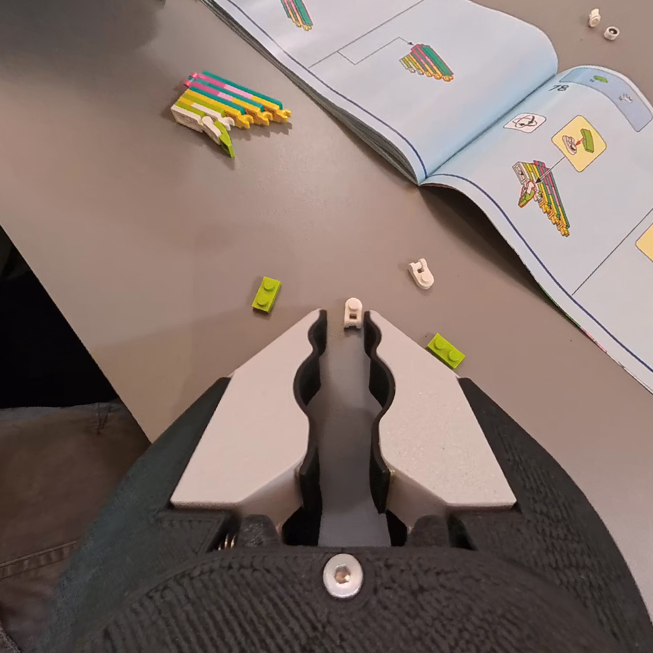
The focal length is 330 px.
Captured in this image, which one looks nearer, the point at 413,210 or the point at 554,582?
the point at 554,582

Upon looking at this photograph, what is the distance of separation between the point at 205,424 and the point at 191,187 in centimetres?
14.3

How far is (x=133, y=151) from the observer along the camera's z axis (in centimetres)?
18.8

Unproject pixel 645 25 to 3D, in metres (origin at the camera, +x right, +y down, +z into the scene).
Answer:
(0.215, -0.201, 0.222)

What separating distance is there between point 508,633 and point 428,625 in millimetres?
10

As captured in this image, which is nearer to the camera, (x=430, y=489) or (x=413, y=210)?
(x=430, y=489)

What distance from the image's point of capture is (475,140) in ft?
0.621

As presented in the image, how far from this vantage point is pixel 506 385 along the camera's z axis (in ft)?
0.475

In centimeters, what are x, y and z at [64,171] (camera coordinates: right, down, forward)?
(-13.2, -7.8, 18.4)

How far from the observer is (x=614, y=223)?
16.7 cm

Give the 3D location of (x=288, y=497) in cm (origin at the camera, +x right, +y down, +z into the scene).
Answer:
(-0.8, 3.6, 6.9)

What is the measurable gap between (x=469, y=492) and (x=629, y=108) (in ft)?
0.765

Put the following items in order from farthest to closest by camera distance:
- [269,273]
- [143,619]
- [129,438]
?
[129,438] → [269,273] → [143,619]

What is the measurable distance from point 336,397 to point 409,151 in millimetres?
130

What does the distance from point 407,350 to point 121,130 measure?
0.196 meters

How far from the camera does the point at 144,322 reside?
0.515ft

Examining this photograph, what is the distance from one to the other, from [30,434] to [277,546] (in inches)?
11.55

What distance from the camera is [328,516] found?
0.424 feet

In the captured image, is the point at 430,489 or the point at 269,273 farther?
the point at 269,273

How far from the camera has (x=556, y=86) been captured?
18.9 cm

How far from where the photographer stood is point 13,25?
21.8cm

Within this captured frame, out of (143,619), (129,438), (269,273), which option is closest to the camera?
(143,619)

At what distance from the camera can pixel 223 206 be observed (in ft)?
0.581
